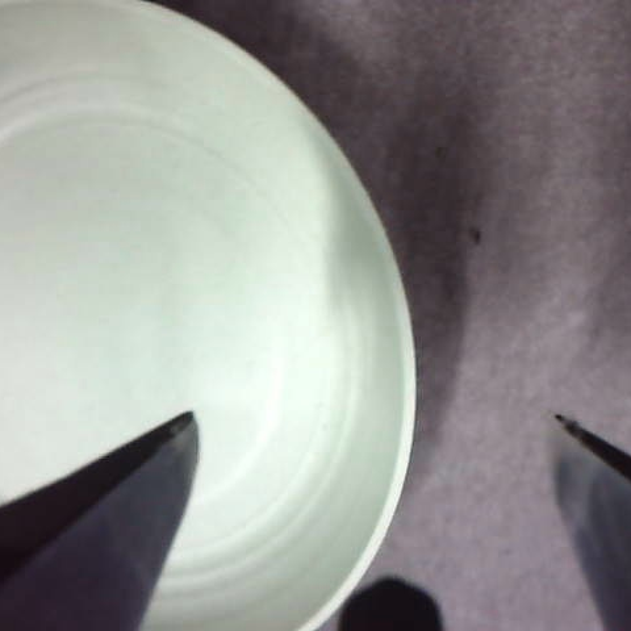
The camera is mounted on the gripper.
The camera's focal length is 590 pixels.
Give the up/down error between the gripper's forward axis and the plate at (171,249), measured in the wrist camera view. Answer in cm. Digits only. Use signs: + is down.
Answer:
-2.4
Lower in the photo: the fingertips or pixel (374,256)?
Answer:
the fingertips
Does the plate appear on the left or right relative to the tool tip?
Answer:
left
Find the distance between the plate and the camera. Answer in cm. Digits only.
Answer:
18.6
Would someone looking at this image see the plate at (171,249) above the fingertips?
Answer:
yes
